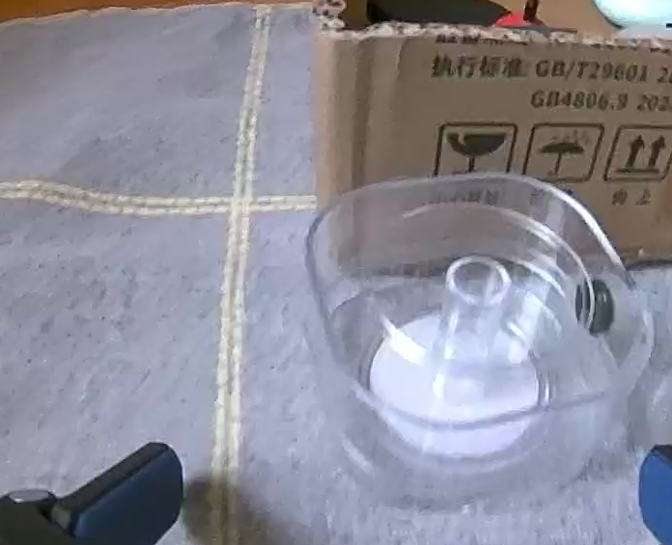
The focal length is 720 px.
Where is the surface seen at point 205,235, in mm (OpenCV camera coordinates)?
(-40, -11, 217)

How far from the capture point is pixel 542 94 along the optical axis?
0.169 metres

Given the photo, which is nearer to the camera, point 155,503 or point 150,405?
point 155,503

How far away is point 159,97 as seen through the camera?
26.6 centimetres

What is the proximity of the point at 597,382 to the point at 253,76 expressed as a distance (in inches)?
7.05

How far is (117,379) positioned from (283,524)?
0.192ft

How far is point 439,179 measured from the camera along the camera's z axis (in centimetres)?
18.7

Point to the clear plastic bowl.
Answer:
[465,346]

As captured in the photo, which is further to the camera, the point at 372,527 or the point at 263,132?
the point at 263,132

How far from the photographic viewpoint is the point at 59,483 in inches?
6.18

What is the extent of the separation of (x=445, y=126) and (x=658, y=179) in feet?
0.217

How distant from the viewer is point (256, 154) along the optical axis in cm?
24.6

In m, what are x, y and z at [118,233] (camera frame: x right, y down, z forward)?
(-0.067, -0.012, 0.215)

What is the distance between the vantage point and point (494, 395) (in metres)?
0.179

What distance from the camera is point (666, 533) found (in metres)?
0.112

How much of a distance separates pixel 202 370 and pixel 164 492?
59mm

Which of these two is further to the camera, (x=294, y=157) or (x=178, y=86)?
(x=178, y=86)

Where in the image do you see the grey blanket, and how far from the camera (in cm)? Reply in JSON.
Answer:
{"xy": [53, 259], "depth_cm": 20.5}

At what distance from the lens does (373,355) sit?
18.8cm
